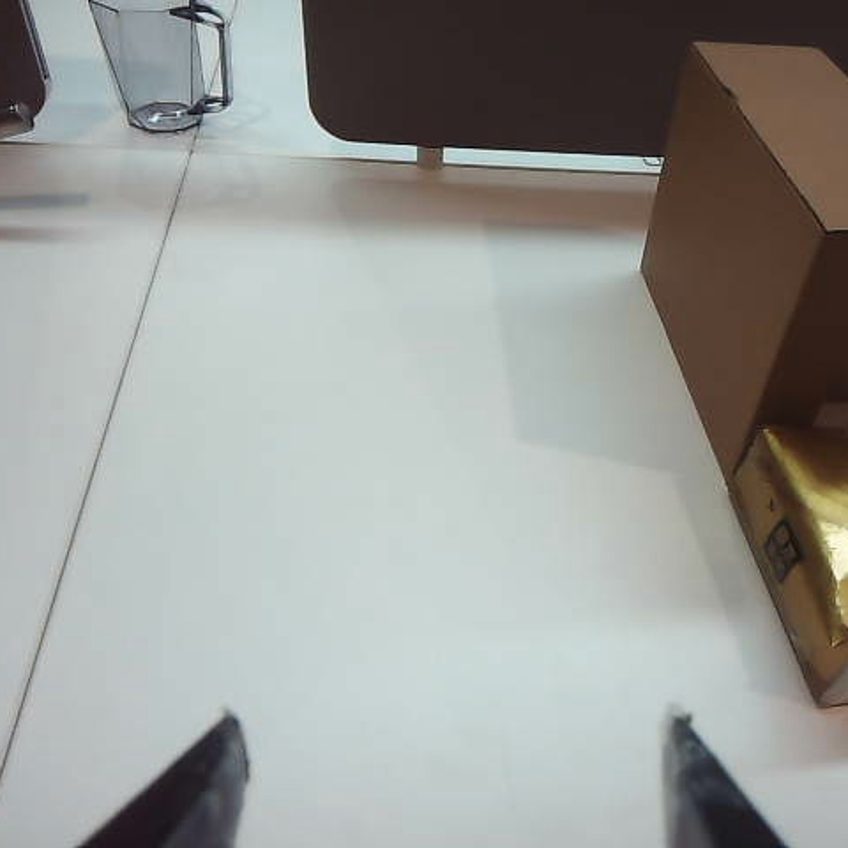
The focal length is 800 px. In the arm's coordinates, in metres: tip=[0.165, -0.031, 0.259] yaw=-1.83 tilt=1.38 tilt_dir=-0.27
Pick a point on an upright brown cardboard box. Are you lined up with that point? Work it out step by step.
Upright brown cardboard box: pixel (817, 248)
Going straight down, the gripper lands: below the picture
Offset right in the picture ≈ 0.145 m
Offset up in the picture ≈ 0.292 m
Picture right, in the arm's axes = (cos(yaw), sin(yaw)) = (cos(-1.83), sin(-1.83)) = (-0.256, -0.967)
Picture up, in the arm's axes = (-sin(yaw), cos(yaw)) = (0.967, -0.256)
Move = offset right × picture right + offset up × picture up = 0.145 × (-0.256, -0.967) + 0.292 × (0.967, -0.256) = (0.245, -0.215) m
New position = tip + move = (0.165, -0.031) + (0.245, -0.215) = (0.410, -0.246) m
Distance to move = √(0.245² + (-0.215)²) = 0.326 m
Lined up (within 0.02 m)? 0.326 ≥ 0.02, so no
